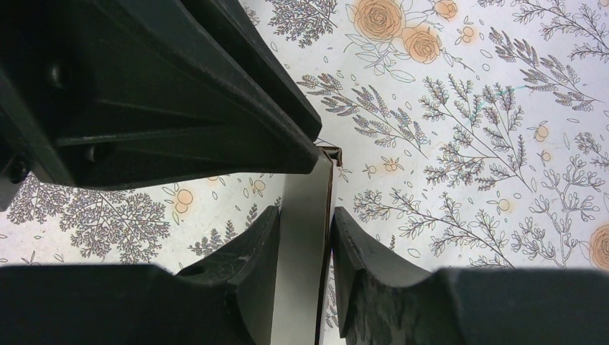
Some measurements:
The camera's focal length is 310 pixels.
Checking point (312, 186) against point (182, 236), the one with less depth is point (312, 186).
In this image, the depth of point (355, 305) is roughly 7.0 cm.
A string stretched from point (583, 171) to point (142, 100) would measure 31.8 cm.
